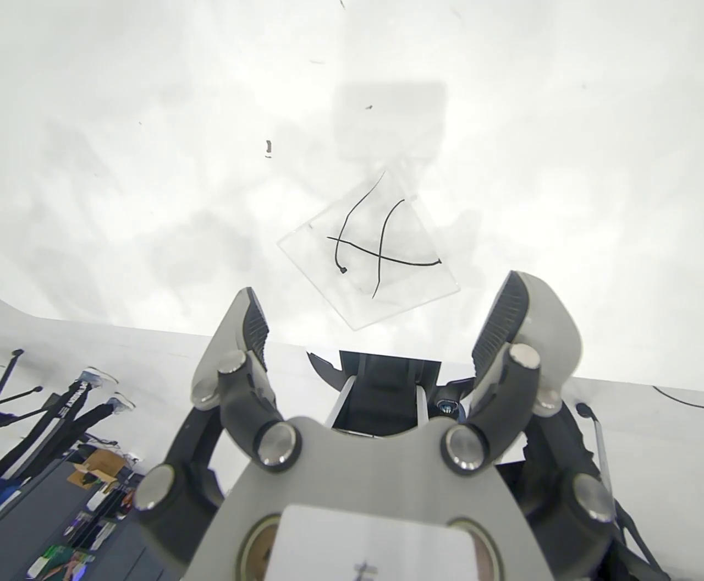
Checking: how far is pixel column 435, row 152 from my camera right now? Tell me briefly. -> I'd estimate 0.159 m.
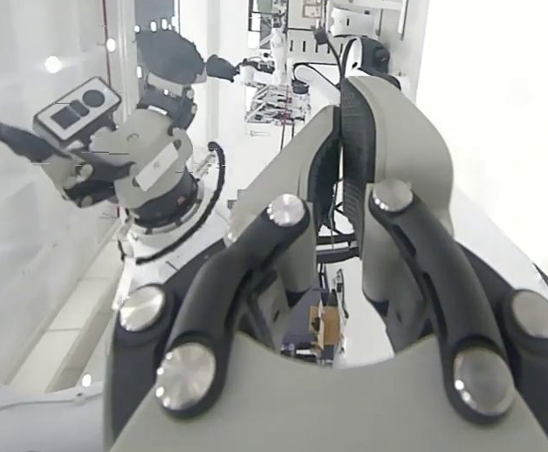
Checking: how far is pixel column 21, row 297 from my camera right now? Tell me briefly. -> I'd estimate 6.256 m.
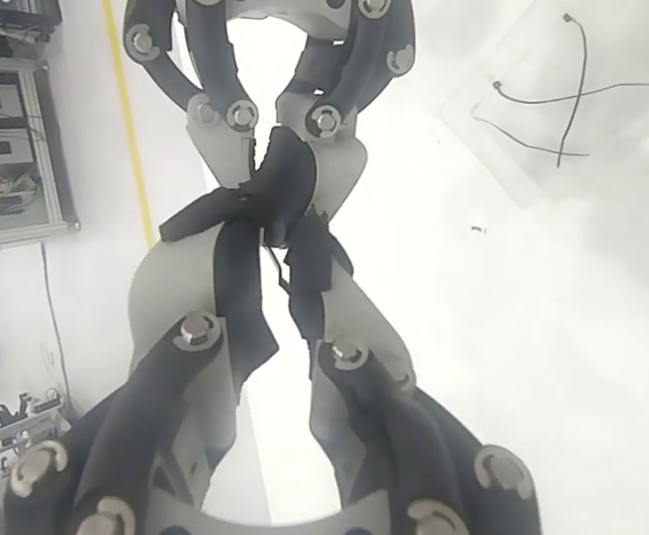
Checking: how far is pixel column 404, row 217 from my camera right now? Tell me briefly. -> I'd estimate 0.409 m.
